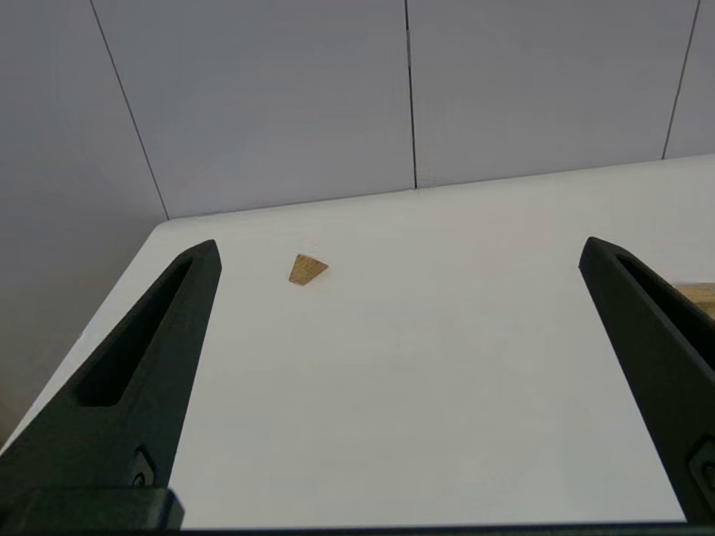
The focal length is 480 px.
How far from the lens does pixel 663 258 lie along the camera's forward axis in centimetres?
52.2

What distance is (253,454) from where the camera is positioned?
0.367 m

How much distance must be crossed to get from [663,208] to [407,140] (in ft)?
1.181

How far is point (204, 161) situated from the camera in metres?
0.726

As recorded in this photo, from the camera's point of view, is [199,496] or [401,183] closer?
[199,496]

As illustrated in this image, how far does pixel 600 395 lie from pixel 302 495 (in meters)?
0.242

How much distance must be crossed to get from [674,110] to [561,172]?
182 mm

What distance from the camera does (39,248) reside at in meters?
0.800

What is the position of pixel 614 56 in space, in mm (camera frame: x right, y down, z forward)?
(361, -297, 662)

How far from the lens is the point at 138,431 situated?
7.4cm

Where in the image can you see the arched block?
(707, 299)

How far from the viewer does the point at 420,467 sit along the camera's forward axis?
0.340m

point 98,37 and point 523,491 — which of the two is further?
point 98,37

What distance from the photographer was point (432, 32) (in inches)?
25.12

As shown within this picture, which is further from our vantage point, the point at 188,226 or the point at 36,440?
the point at 188,226

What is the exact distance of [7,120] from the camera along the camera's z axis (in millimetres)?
689

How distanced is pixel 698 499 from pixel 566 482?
27.4 cm

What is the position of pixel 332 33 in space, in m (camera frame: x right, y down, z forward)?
(-0.033, -0.310, 0.636)
